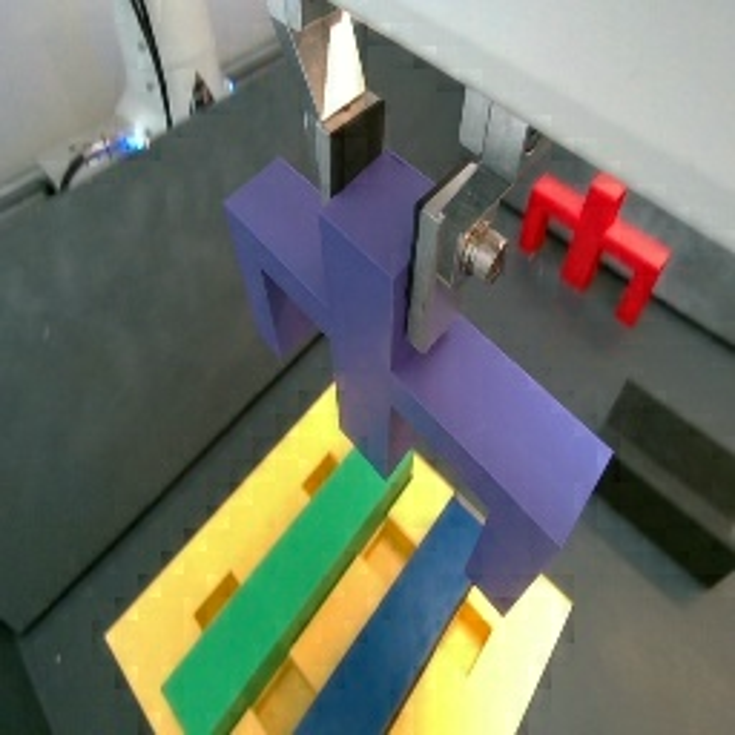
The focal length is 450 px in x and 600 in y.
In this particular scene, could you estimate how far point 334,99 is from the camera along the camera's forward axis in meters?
0.128

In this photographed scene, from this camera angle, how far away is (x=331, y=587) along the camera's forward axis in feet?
1.037

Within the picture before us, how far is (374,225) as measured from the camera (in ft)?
0.425

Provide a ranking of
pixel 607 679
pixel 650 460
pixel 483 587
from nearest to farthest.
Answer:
pixel 483 587 → pixel 607 679 → pixel 650 460

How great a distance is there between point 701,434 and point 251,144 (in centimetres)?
47.7

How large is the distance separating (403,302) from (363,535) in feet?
0.729

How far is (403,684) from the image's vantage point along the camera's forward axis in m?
0.265

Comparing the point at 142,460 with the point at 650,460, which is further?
the point at 650,460

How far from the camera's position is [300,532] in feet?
1.020

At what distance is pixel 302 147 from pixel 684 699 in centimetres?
50.2

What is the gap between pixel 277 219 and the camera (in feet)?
0.596

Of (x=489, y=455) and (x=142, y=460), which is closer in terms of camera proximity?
(x=489, y=455)

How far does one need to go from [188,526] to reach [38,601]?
117 mm

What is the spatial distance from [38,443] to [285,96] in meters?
0.341

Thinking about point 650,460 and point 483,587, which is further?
point 650,460

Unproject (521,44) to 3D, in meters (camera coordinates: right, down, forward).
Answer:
(0.024, -0.037, 0.067)

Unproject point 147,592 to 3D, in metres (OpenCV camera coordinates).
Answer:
(-0.151, 0.119, 0.318)

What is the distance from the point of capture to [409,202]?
0.440ft

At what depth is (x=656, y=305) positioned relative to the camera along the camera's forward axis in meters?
0.536

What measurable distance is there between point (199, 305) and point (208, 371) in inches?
1.89

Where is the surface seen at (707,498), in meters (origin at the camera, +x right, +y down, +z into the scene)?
(0.316, 0.087, 0.403)

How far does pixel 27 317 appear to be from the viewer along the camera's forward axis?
1.163ft

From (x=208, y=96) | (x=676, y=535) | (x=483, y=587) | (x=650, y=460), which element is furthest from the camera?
(x=208, y=96)
